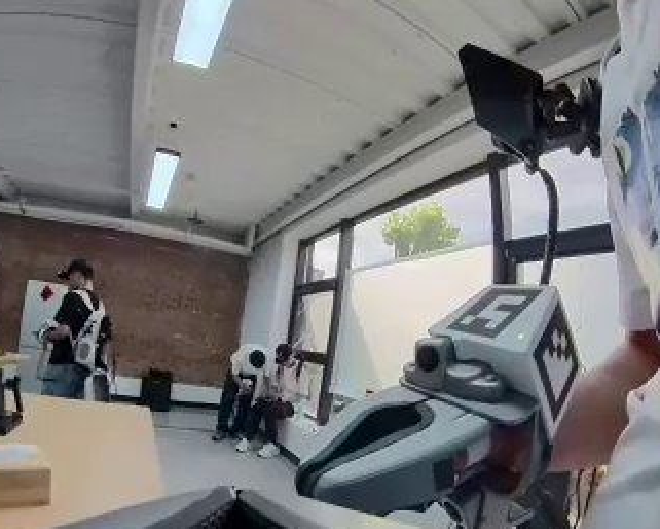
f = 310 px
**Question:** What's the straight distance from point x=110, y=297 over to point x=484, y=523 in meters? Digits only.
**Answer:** 4.6

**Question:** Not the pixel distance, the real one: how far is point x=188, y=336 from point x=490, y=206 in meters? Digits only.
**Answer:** 4.0

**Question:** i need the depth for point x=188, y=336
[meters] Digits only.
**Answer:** 4.1

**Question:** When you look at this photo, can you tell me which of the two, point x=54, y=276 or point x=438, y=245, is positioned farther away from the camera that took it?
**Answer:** point x=54, y=276

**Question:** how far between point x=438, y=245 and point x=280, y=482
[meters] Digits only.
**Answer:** 2.3

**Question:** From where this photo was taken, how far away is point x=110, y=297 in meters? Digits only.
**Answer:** 3.6

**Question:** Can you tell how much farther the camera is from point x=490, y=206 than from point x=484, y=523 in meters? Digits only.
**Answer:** 2.1

